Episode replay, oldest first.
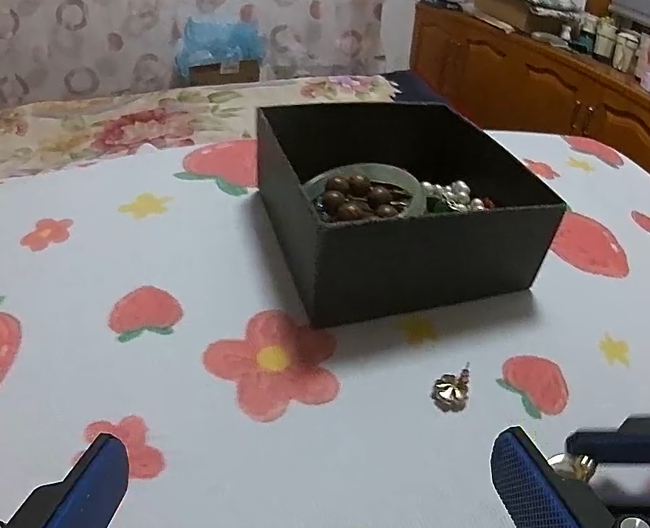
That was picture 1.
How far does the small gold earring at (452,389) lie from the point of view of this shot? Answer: ~7.0 inches
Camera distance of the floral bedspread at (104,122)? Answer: ~42.8 inches
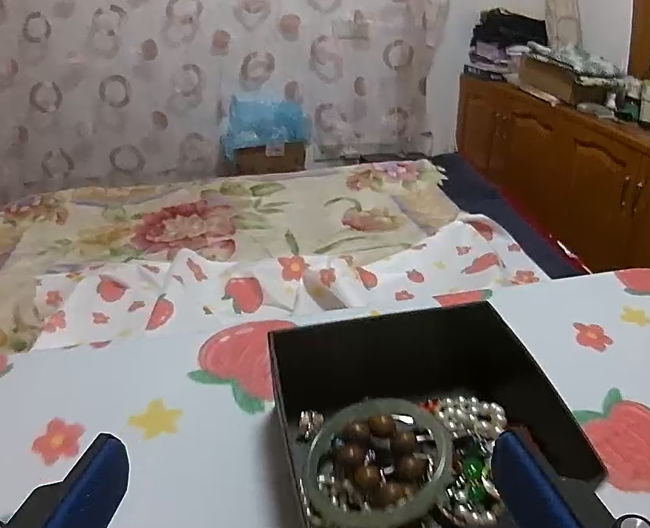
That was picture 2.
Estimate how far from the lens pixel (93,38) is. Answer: ~61.8 inches
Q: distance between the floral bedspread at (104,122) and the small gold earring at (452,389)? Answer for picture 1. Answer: ~47.2 inches
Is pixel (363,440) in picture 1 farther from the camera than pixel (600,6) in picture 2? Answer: No
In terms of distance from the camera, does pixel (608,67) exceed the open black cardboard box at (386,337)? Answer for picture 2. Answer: Yes
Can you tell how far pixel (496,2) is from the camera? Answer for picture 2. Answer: ~75.1 inches
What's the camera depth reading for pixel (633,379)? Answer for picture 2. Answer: ~10.5 inches
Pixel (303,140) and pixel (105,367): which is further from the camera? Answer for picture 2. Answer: Pixel (303,140)
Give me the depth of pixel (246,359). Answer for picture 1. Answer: ~7.3 inches
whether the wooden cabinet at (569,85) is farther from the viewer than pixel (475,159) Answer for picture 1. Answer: Yes
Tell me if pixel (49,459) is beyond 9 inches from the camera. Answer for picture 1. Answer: No
